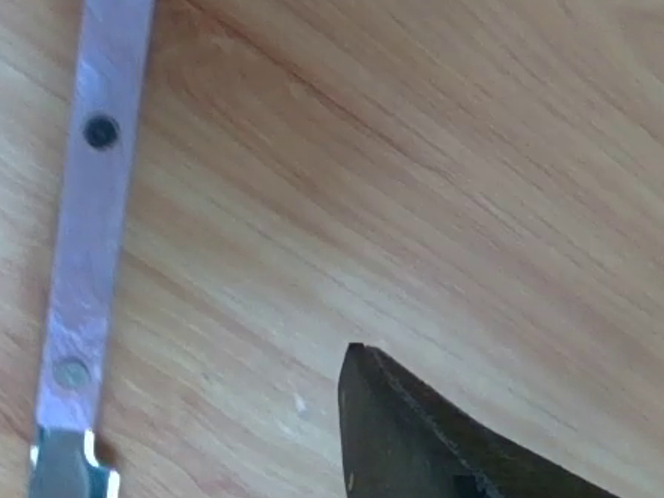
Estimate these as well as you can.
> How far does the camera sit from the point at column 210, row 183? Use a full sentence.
The point at column 210, row 183 is at a depth of 178 mm.
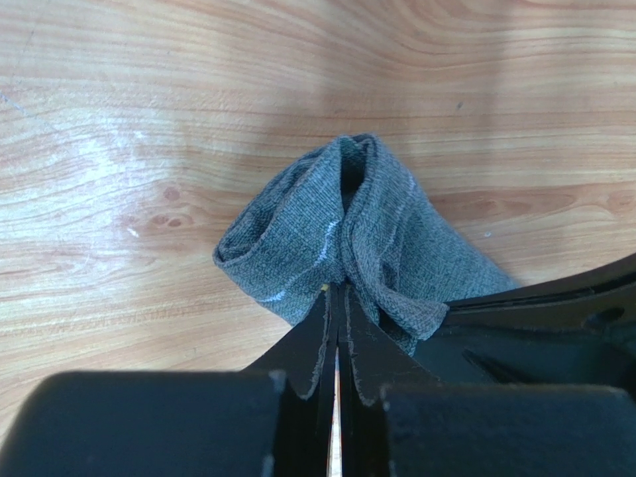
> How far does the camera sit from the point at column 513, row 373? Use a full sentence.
The point at column 513, row 373 is at a depth of 122 mm.
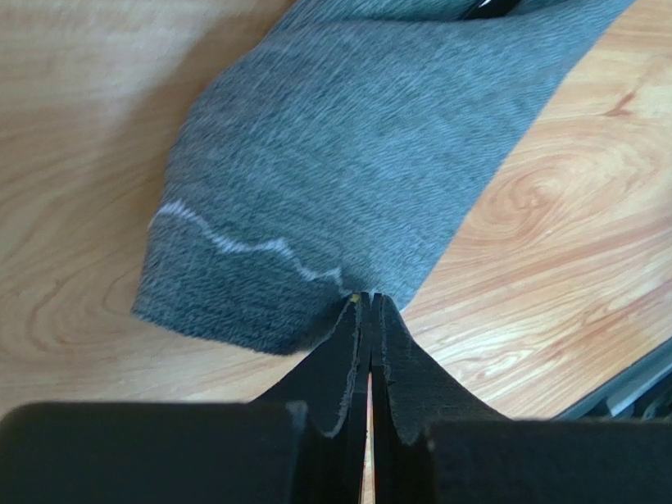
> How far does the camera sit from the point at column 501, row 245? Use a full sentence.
The point at column 501, row 245 is at a depth of 223 mm.
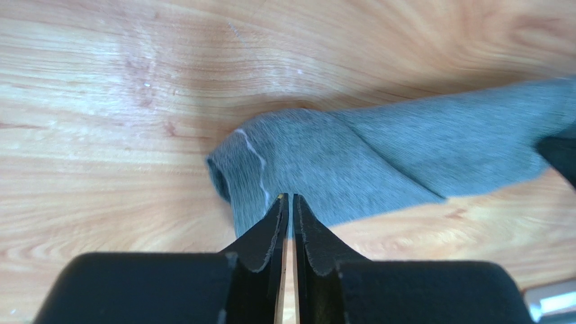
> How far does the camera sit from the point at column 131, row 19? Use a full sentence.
The point at column 131, row 19 is at a depth of 134 mm.
